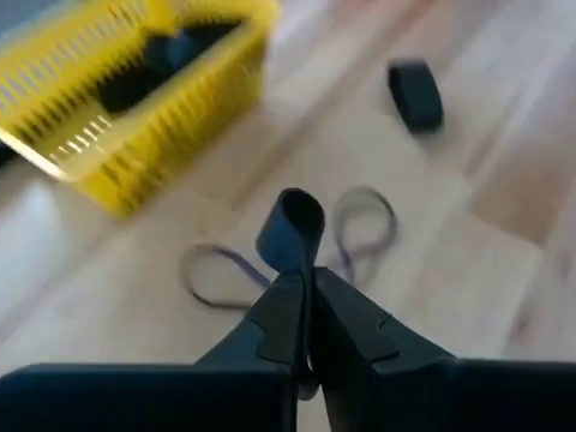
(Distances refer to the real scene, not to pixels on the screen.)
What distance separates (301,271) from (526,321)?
12.0cm

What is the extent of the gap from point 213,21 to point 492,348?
21.8 cm

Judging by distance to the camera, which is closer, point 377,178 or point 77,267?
point 77,267

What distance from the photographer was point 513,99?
247mm

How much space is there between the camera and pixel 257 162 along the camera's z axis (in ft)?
0.733

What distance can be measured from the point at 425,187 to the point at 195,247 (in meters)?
0.124

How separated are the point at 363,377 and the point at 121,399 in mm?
39

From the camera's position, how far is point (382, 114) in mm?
243

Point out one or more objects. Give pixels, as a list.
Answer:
- thin pale band (348, 234)

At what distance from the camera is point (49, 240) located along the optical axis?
19.7 centimetres

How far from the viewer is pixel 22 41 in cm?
20.7

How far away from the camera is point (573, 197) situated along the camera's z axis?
202mm

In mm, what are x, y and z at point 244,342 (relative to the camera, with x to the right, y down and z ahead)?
(-7, 21, 63)

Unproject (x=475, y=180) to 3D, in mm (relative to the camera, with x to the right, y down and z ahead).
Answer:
(100, -19, 210)

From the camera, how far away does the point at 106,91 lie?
0.239m

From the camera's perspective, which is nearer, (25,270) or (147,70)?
(25,270)

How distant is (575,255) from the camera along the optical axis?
0.183 metres

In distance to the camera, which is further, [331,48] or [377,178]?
[331,48]
